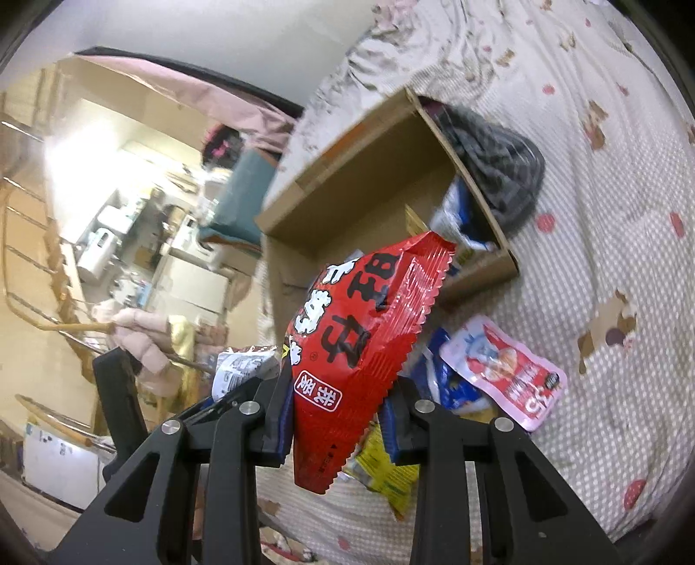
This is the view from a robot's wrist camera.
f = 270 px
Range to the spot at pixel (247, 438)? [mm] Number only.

66

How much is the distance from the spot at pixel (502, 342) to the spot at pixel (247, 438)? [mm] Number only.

216

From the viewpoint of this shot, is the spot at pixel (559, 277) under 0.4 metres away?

Yes.

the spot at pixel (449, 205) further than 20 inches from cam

No.

